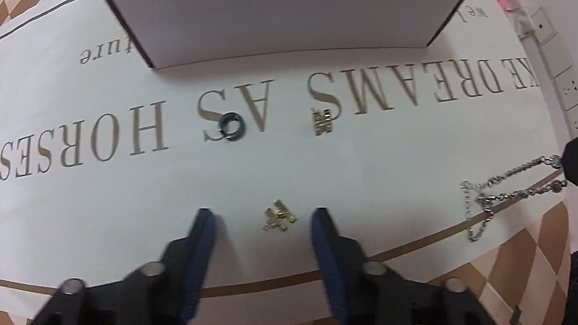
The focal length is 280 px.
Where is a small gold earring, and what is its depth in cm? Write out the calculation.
Position in the image: (279, 221)
Endpoints: (267, 208), (287, 229)
Size in pixels = √((287 - 267)² + (229 - 208)²) = 29 px
Real size ≈ 1.3 cm
Distance from the camera = focal length · real size / size in pixels = 280 · 1.3 / 29 = 12.6 cm
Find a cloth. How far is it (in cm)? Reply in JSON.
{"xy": [77, 220], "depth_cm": 12.7}
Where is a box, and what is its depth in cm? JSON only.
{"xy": [283, 14], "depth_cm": 12.2}
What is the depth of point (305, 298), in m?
0.12
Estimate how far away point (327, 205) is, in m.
0.13
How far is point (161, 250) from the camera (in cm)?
12.3
